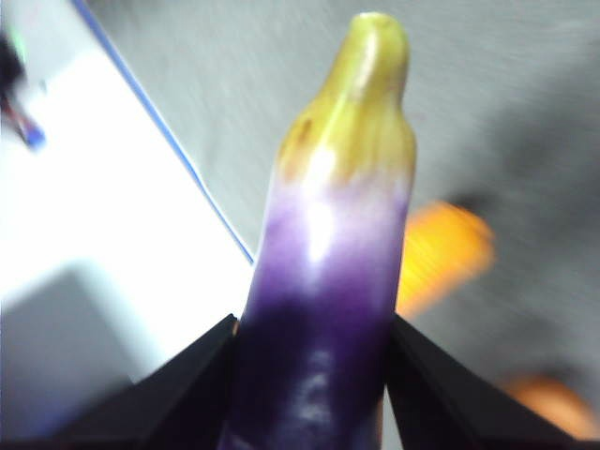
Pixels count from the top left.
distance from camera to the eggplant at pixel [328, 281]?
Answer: Approximately 92 mm.
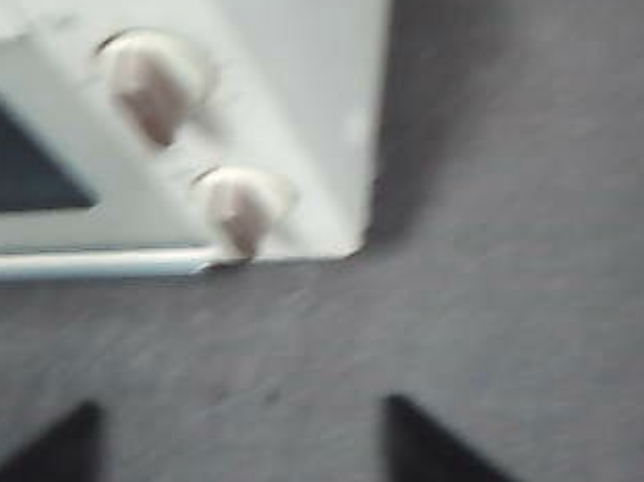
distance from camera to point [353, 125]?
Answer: Approximately 368 mm.
